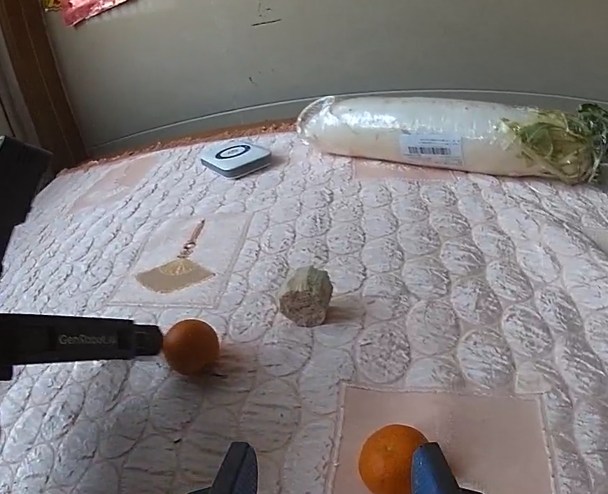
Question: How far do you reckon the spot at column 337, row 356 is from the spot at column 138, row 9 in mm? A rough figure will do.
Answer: My estimate is 799 millimeters.

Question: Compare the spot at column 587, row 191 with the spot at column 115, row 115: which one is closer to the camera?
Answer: Should be the spot at column 587, row 191.

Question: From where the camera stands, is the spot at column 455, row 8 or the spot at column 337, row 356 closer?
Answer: That's the spot at column 337, row 356.

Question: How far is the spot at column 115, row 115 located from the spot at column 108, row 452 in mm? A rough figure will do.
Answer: Close to 815 millimeters.

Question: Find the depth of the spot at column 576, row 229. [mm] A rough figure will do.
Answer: About 294 millimeters from the camera.

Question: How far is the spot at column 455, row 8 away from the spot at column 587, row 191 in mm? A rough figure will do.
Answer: Straight line: 470 millimeters.

